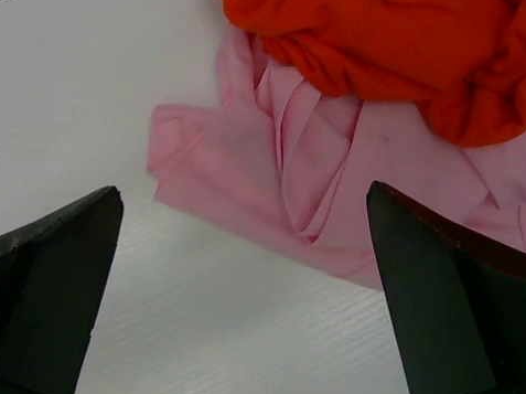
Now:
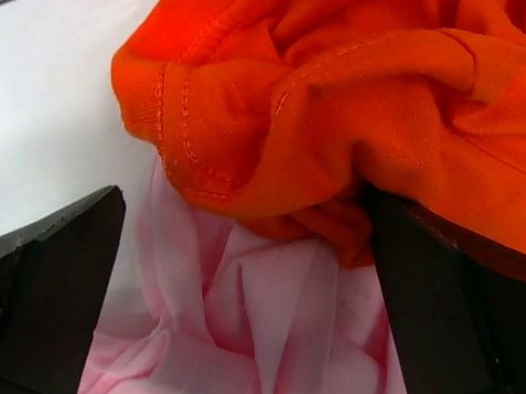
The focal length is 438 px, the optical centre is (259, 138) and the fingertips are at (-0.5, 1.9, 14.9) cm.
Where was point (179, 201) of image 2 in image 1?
[246, 40]
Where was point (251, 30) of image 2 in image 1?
out of view
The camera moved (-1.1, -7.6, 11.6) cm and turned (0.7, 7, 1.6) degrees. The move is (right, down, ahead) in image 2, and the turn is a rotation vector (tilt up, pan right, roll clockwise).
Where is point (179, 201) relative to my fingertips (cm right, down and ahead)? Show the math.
In image 1: (246, 40)
Lens distortion: small
Without the rotation = (246, 40) rotated by (-0.7, -7, -1.6) degrees = (189, 46)
Parallax in y = 46 − 201 = -155 px
Pixels from centre = 46 − 138 = -92 px
Depth = (focal length × move down − pixels from centre × move ahead) ÷ parallax = (438 × (-7.6) − (-92) × 11.6) ÷ (-155) = (-3328.8 − (-1067.2)) ÷ (-155) = -2261.6 ÷ (-155) = 14.6 cm
Right of the camera = (x − centre x) × depth ÷ focal length = (179 − 259) × 14.6 ÷ 438 = -2.7 cm
Down from the camera = (y − centre y) × depth ÷ focal length = (201 − 138) × 14.6 ÷ 438 = 2.1 cm
Offset = (right, down, depth) − fingertips = (-2.7, 2.1, 14.6) − (-0.5, 1.9, 14.9) = (-2.2, 0.2, -0.3) cm
Between the fingers? maybe
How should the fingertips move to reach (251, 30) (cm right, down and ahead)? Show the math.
In image 1: out of view, so can't triangulate
Estimated depth ≈ 13.4 cm
Right of the camera = (x − centre x) × depth ÷ focal length = (251 − 259) × 13.4 ÷ 438 = -0.2 cm
Down from the camera = (y − centre y) × depth ÷ focal length = (30 − 138) × 13.4 ÷ 438 = -3.3 cm
Offset = (right, down, depth) − fingertips = (-0.2, -3.3, 13.4) − (-0.5, 1.9, 14.9) = (0.3, -5.2, -1.5) cm
Between the fingers? no
